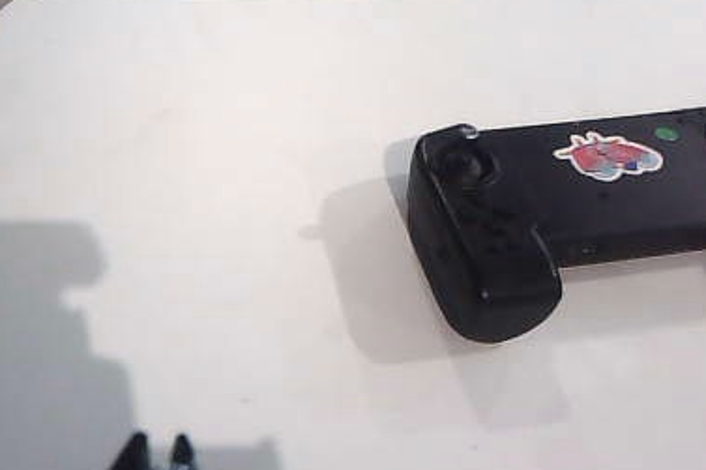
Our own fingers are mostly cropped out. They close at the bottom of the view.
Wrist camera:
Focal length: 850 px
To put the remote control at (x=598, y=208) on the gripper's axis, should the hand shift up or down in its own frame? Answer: down
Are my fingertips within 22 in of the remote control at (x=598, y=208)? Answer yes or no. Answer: yes
